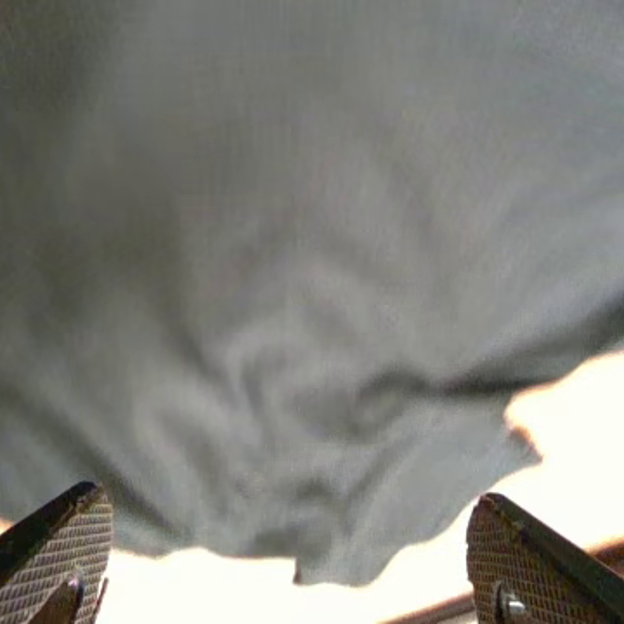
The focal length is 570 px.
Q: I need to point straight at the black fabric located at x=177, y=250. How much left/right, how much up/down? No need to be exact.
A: 0.04 meters to the left and 0.01 meters up
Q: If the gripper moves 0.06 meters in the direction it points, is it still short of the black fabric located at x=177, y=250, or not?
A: Yes
